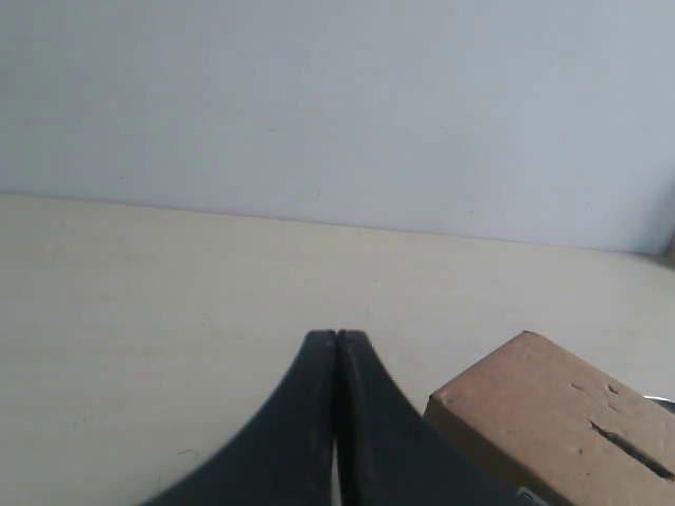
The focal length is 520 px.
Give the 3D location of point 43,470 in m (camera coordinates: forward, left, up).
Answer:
(0.310, 0.170, -0.126)

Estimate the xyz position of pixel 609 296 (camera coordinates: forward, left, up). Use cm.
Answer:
(72.5, -37.2, -6.0)

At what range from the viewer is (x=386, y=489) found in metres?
0.06

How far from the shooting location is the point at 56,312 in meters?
0.43

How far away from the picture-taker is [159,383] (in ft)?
1.28

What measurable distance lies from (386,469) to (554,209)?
828mm

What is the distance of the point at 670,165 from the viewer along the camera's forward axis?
833mm

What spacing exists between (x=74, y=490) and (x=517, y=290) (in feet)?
1.76

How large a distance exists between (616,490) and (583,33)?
606 mm

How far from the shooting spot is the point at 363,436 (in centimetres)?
7.6

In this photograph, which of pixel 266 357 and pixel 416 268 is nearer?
pixel 266 357

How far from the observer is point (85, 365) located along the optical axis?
1.274ft

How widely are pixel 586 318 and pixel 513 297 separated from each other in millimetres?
90

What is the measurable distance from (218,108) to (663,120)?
2.140ft

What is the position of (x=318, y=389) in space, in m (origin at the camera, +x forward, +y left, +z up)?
(0.089, 0.003, -0.023)

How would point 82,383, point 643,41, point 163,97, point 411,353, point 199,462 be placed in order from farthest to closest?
1. point 643,41
2. point 163,97
3. point 411,353
4. point 82,383
5. point 199,462

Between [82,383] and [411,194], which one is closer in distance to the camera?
[82,383]

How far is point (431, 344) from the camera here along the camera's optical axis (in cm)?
51.8

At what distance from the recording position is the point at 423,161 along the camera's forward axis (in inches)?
27.96

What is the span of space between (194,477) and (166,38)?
0.57m

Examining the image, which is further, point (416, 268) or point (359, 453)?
point (416, 268)

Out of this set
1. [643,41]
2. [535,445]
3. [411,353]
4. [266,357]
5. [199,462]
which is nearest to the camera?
[535,445]

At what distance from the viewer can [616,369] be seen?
55.7cm
